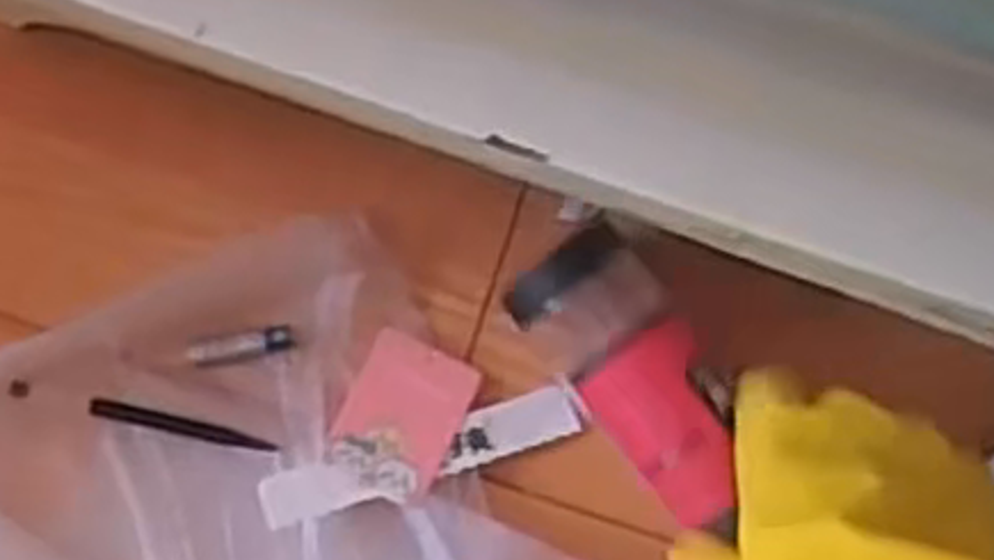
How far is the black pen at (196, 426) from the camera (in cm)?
62.9
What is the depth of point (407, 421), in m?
0.621
